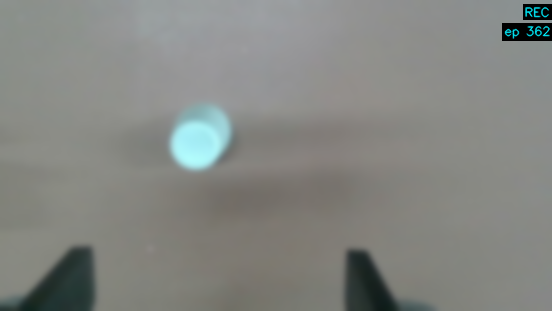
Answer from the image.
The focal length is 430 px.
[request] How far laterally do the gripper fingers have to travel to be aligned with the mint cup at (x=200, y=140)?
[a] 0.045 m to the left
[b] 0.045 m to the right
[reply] a
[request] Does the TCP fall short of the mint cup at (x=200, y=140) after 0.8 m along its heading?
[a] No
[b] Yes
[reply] a
